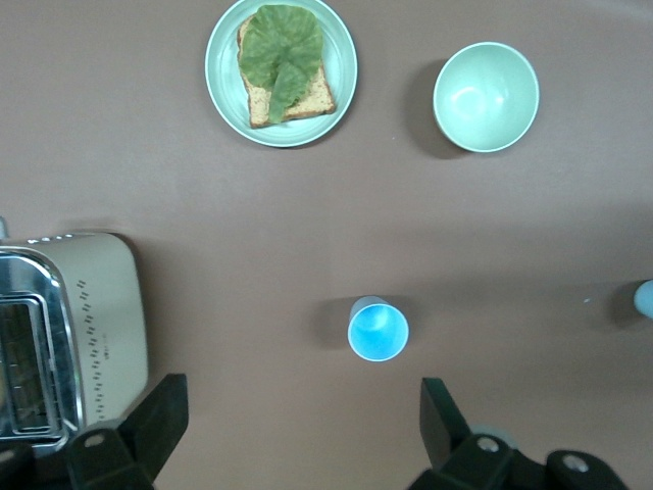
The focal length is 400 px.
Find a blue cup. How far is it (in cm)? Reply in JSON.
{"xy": [378, 334], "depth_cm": 57.2}
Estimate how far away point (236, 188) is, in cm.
56.1
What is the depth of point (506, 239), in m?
0.580
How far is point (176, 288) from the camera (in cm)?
57.8
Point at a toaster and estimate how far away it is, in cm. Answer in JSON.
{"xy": [73, 347], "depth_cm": 40.5}
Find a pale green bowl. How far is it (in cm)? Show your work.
Location: (486, 94)
Edge pixels: (485, 42), (485, 151)
Size in pixels = 151 − 42 = 109 px
Actual size ≈ 13.6 cm
Depth = focal length × actual size ÷ size in pixels = 400 × 13.6 ÷ 109 = 49.9 cm
